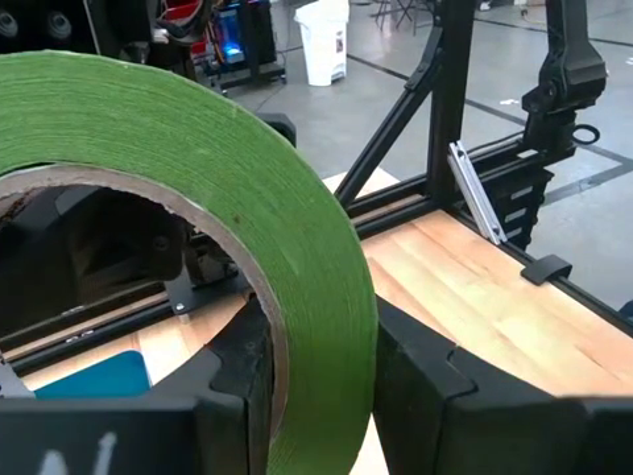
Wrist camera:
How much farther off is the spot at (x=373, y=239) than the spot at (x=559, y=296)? 0.110 meters
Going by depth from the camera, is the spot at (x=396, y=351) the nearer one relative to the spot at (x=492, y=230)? yes
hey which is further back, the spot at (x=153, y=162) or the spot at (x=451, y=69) the spot at (x=451, y=69)
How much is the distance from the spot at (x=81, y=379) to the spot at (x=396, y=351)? 0.412 meters
